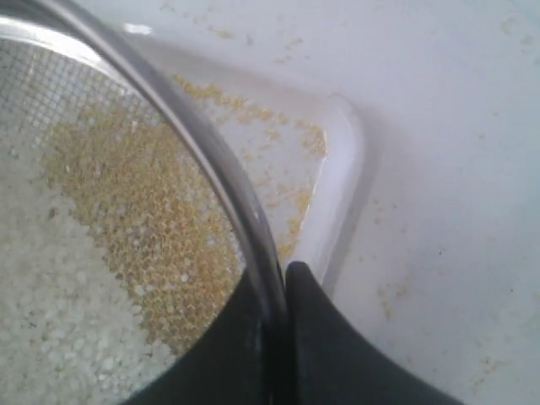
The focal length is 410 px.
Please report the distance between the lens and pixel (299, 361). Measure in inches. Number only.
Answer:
2.8
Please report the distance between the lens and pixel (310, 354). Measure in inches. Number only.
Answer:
2.8
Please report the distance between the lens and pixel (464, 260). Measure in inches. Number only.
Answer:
7.3
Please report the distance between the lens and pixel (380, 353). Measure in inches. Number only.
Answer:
2.8
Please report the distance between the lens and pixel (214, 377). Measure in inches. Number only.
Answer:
2.6
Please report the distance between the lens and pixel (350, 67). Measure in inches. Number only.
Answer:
7.1
